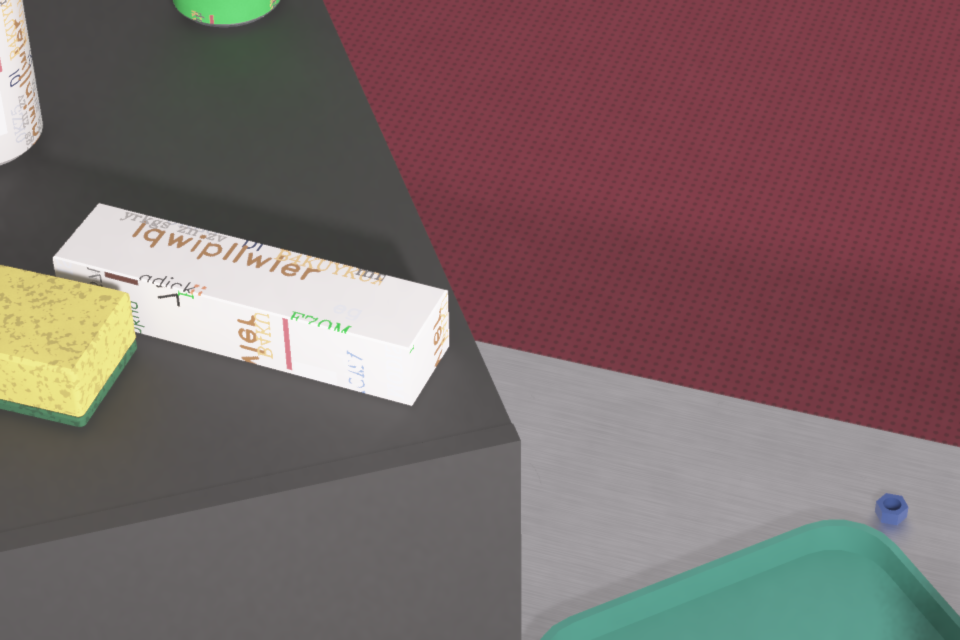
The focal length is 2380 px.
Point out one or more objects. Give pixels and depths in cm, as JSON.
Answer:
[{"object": "nut", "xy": [891, 514], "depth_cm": 162.6}]

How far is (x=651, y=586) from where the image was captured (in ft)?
5.104

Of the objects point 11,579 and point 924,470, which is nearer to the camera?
point 11,579

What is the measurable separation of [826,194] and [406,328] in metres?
2.127

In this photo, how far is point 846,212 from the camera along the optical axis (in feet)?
10.448

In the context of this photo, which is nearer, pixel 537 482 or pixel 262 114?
pixel 262 114

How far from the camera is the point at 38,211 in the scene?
1.290 m

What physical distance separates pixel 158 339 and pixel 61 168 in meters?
0.160

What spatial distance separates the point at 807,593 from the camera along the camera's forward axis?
1.581 metres

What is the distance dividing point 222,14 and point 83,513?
403mm

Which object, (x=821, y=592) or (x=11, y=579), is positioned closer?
(x=11, y=579)

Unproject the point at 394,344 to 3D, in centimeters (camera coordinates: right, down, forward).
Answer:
(-4.1, 1.2, 114.7)

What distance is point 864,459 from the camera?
168.0cm

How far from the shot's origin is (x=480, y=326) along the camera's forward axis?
301.9 cm

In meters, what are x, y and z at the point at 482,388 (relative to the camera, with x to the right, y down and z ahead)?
(0.001, 0.034, 1.178)

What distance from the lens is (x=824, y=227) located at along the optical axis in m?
3.161

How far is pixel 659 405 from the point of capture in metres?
1.726

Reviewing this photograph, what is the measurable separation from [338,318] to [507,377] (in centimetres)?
59.7
